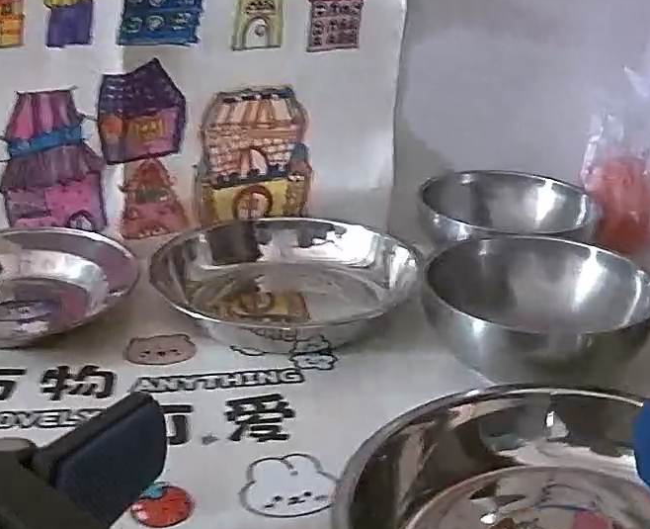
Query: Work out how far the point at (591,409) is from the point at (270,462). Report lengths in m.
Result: About 0.142 meters.
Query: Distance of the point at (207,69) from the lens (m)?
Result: About 0.488 meters.
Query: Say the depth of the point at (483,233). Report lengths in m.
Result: About 0.432 meters.
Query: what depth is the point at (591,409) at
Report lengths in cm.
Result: About 29.7 centimeters.
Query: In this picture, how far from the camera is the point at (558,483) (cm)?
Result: About 29.2 centimeters.
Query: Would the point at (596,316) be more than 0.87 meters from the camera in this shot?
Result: No.
